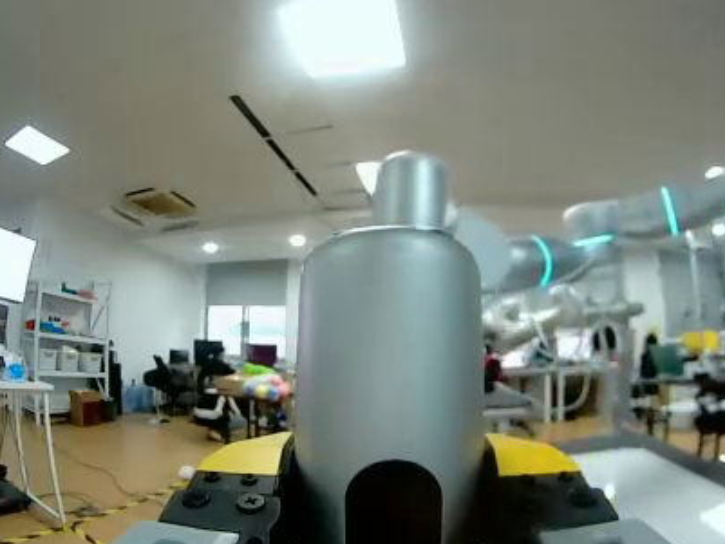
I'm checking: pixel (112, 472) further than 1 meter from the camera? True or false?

true

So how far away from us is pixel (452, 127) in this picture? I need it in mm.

I'd say 2698 millimeters.

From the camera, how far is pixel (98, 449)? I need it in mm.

The camera is 2536 millimeters from pixel (98, 449).

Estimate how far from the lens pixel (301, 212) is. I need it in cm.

I'd say 441.3 centimeters.

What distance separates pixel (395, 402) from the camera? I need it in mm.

It's about 79 millimeters away.

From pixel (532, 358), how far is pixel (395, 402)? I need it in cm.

~470.6 centimeters

